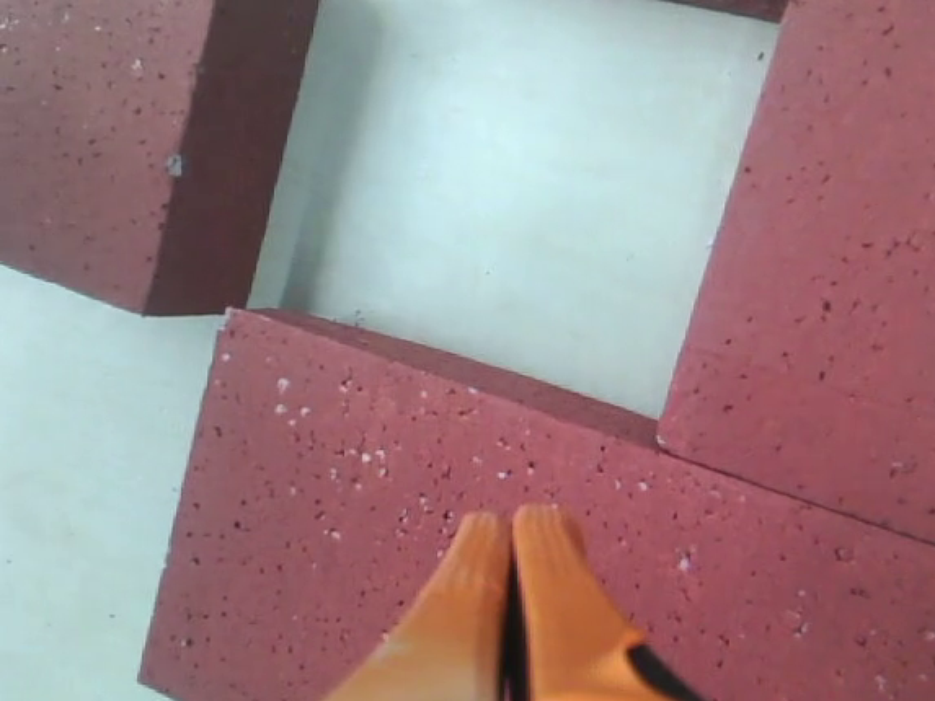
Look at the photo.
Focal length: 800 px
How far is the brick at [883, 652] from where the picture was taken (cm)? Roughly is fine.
Around 18cm.

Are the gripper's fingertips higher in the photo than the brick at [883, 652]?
Yes.

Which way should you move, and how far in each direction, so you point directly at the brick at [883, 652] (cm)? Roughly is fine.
Move 8cm right and 6cm down to align with the brick at [883, 652].

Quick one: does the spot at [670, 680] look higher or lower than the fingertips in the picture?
The spot at [670, 680] is lower in the picture.

